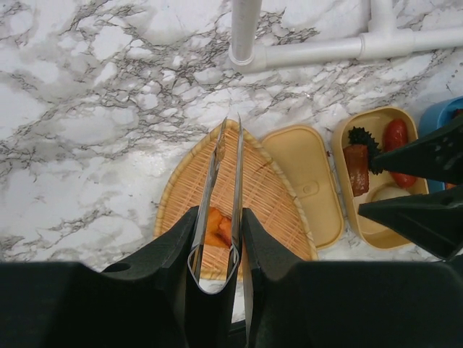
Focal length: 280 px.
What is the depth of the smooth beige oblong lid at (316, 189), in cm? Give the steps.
Actual size ~ 17.6 cm
Edges: (285, 128), (340, 234)
Size in the image = sqrt((340 - 285)**2 + (234 - 128)**2) = 119 px
Depth = focal length * actual size / size in the image = 280 * 17.6 / 119 = 41.4 cm
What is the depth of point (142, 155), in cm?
41.4
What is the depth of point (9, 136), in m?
0.411
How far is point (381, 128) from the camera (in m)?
0.399
